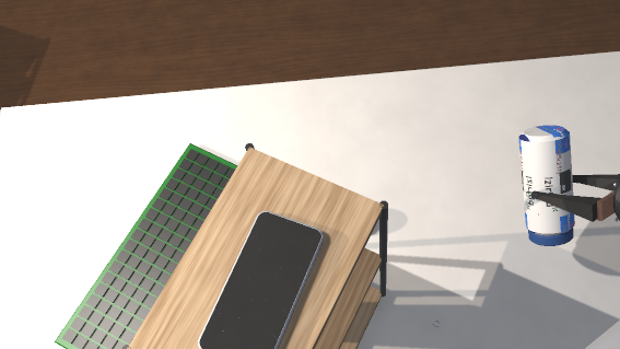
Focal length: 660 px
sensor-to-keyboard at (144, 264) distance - 39.4 inches
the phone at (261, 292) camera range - 24.5 inches
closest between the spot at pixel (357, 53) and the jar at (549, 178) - the jar at (549, 178)
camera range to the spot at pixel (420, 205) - 40.0 inches
